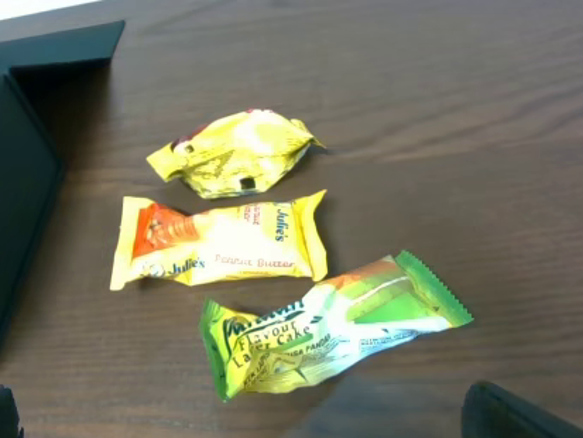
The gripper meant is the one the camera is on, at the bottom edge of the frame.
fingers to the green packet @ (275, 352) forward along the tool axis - 9.4 centimetres
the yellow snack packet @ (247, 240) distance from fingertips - 16.3 centimetres
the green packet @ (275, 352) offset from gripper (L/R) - right 1.9 centimetres
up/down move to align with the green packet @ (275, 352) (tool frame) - down 5.3 centimetres
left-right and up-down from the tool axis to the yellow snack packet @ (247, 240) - right 0.7 centimetres, then down 2.8 centimetres
